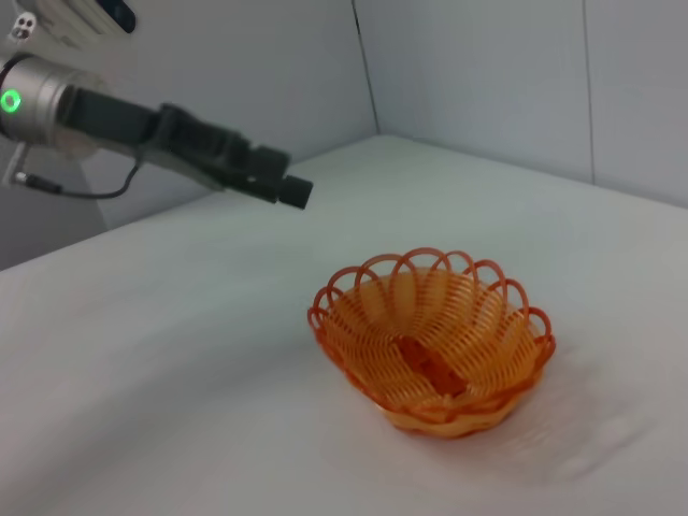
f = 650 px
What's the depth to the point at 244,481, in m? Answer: Approx. 0.352m.
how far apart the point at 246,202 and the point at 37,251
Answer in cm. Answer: Approx. 35.8cm.
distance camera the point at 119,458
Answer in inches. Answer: Approx. 15.5in.
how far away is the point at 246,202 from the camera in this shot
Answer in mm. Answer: Approx. 777mm.
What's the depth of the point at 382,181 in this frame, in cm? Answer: Approx. 73.7cm.
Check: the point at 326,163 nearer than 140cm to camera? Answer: Yes.
